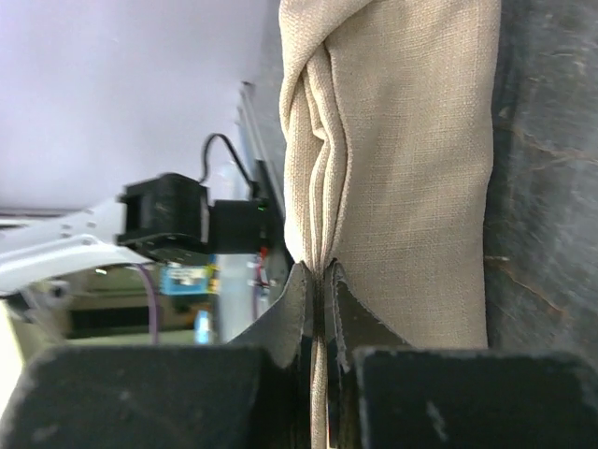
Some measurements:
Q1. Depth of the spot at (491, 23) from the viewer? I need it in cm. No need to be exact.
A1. 14

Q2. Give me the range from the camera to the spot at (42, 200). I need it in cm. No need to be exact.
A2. 76

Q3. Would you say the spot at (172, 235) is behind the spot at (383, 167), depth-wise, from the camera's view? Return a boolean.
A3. true

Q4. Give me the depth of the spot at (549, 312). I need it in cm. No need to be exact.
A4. 13

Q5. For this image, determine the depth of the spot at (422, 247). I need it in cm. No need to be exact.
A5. 15

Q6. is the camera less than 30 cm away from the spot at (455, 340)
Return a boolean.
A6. true

